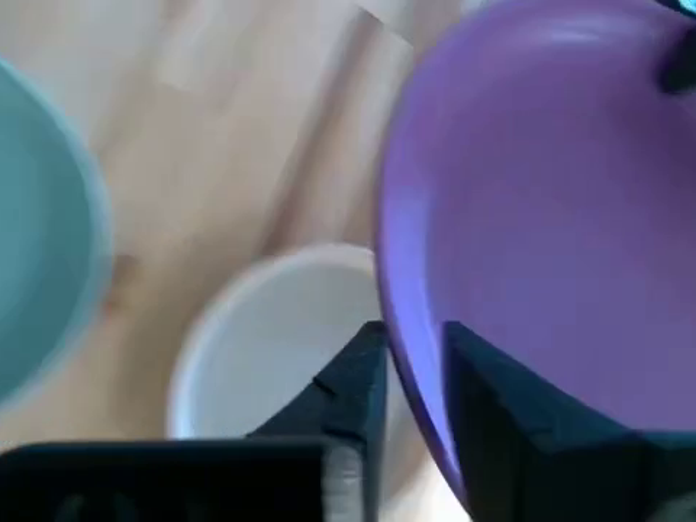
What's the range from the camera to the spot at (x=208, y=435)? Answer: 10.8 inches
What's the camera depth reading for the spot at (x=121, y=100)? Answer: 9.8 inches
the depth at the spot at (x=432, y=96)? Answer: 5.1 inches
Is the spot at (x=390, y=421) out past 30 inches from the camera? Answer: no
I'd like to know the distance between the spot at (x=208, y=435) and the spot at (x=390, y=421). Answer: 4.9 inches
